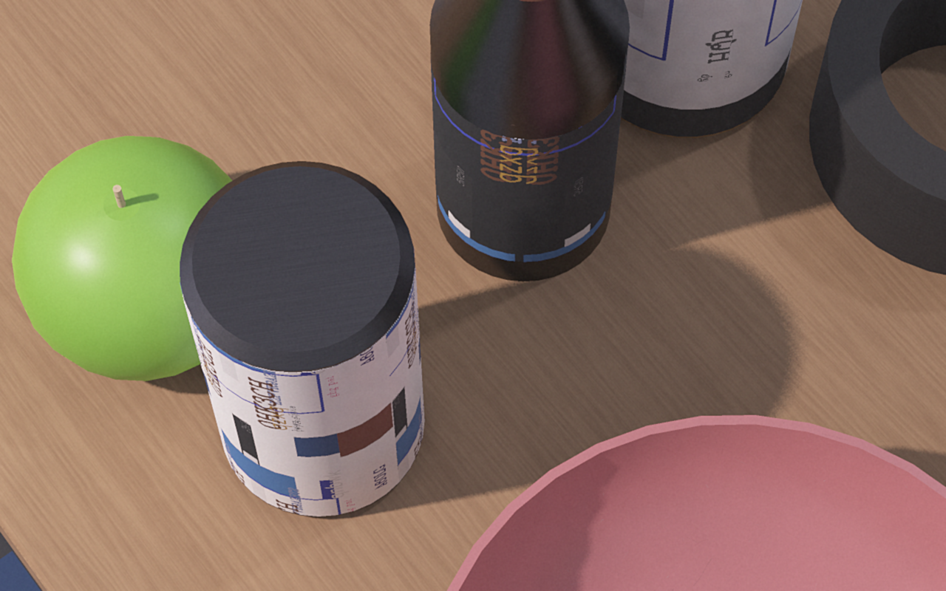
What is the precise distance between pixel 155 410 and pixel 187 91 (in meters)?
0.122

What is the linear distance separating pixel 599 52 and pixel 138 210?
5.90 inches

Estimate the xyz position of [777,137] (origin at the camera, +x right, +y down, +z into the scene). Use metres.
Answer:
(0.106, -0.055, 0.791)

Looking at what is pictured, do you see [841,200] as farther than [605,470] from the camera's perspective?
Yes

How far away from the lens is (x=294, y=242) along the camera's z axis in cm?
63.7

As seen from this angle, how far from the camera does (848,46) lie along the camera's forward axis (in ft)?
2.465

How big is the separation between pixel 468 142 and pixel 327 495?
0.388 ft

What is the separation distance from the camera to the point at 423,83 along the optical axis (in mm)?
802

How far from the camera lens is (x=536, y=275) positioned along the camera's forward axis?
76.4 centimetres

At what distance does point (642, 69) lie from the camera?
75.5 centimetres

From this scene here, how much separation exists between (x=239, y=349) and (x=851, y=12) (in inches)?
10.06

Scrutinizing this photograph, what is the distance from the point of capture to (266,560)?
725 millimetres

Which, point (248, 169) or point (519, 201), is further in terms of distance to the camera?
point (248, 169)

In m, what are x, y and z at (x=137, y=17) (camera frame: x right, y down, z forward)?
(-0.120, -0.099, 0.814)

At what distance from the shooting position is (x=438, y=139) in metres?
0.720

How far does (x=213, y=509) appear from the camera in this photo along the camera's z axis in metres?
0.732

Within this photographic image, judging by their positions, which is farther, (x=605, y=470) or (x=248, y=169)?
(x=248, y=169)

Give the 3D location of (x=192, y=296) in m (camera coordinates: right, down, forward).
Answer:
(-0.078, 0.000, 0.632)

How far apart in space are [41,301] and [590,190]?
0.176 meters

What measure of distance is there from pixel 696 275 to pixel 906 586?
0.431 ft

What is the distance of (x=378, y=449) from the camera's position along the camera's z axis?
69.3cm
